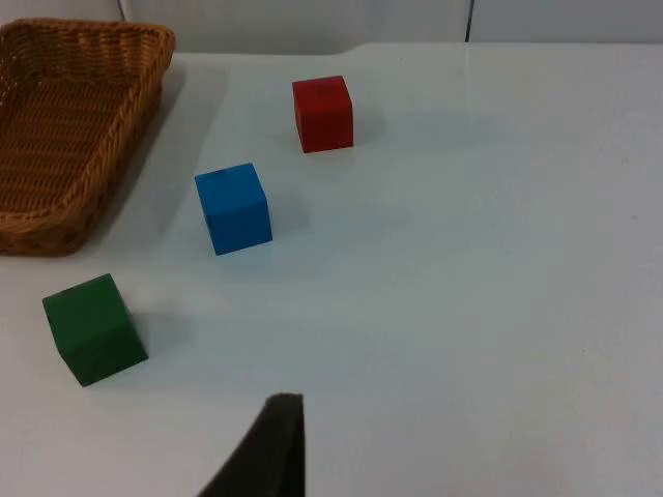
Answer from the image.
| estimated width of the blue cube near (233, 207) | 5 cm |
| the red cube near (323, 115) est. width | 5 cm |
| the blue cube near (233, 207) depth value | 50 cm |
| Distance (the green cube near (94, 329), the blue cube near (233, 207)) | 14 cm |
